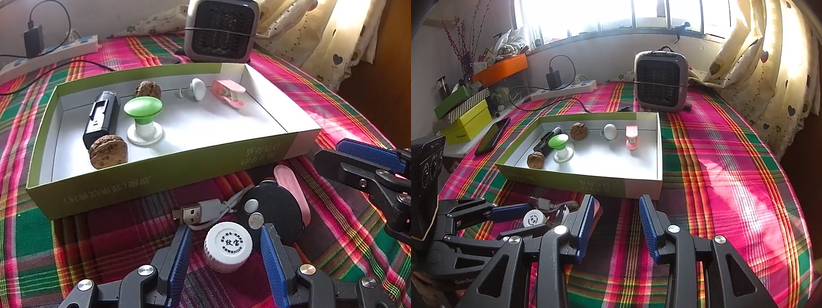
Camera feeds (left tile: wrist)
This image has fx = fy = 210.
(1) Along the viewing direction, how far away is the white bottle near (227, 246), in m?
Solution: 0.110 metres.
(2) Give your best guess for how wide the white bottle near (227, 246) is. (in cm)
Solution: 2.6 centimetres.
